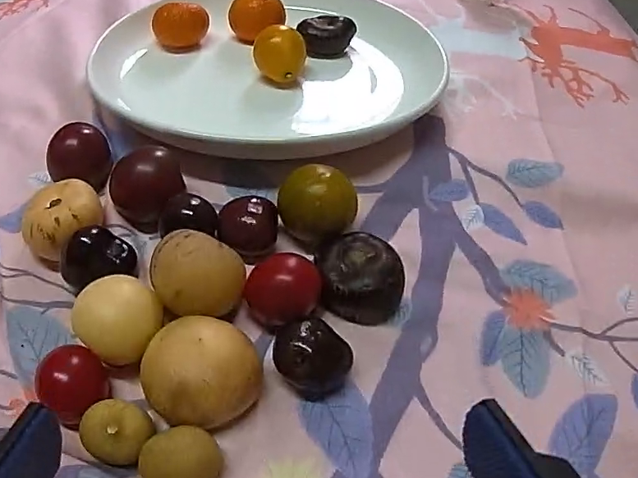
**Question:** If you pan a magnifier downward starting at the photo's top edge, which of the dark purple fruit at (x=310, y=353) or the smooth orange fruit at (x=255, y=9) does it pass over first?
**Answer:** The smooth orange fruit.

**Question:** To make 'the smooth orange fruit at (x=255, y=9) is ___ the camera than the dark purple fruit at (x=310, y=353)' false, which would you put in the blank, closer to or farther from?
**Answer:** Closer to.

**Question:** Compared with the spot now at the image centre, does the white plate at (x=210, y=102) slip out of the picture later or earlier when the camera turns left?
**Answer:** Later.

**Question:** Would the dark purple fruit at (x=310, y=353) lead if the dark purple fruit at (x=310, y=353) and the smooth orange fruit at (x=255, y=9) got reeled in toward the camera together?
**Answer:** Yes.

